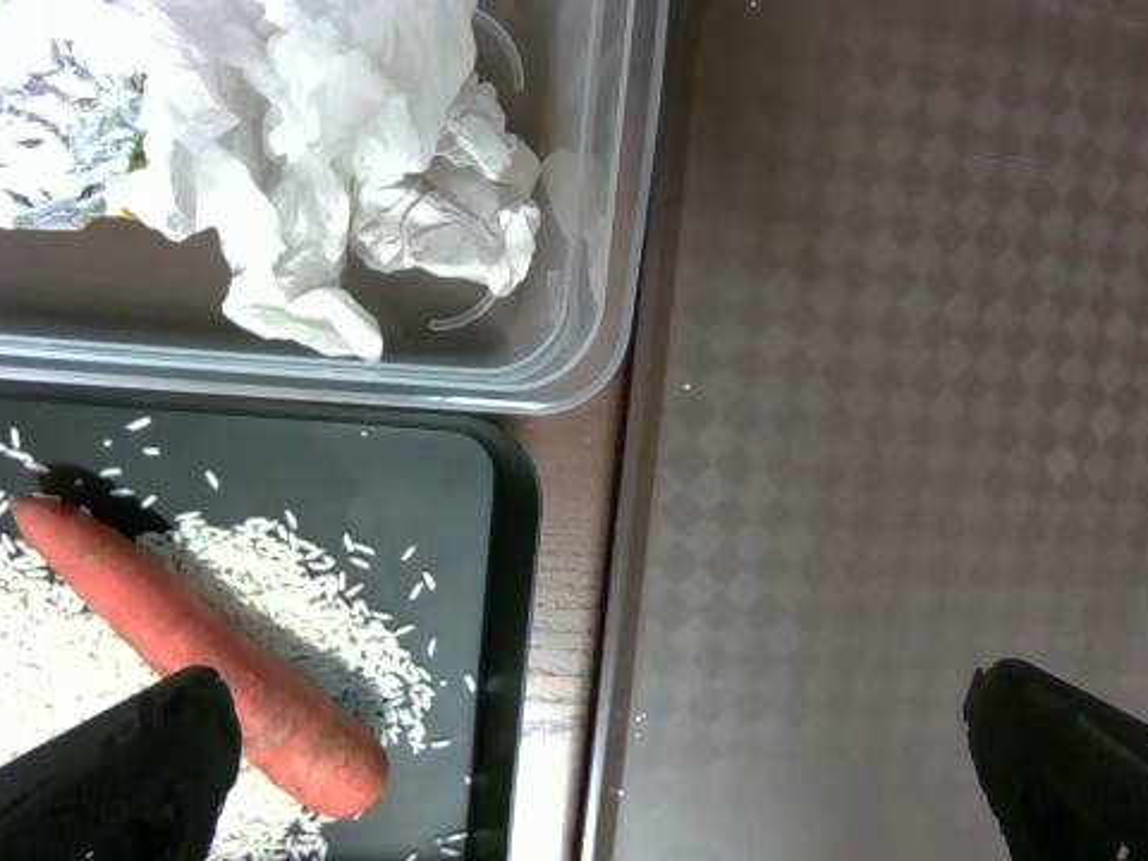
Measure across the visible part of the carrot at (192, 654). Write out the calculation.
True span ≈ 13.1 cm
Endpoints: (14, 516), (377, 798)
Apparent span = √((377 − 14)² + (798 − 516)²) = 460 px
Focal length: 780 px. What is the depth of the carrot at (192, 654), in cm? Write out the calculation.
Depth = focal length × true span / apparent span = 780 × 13.1 / 460 = 22.2 cm
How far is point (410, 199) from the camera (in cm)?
18.9
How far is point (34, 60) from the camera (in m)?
0.184
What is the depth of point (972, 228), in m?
0.279
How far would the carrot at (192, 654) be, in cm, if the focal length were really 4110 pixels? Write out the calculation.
Depth = focal length × true span / apparent span = 4110 × 13.1 / 460 = 117.0 cm
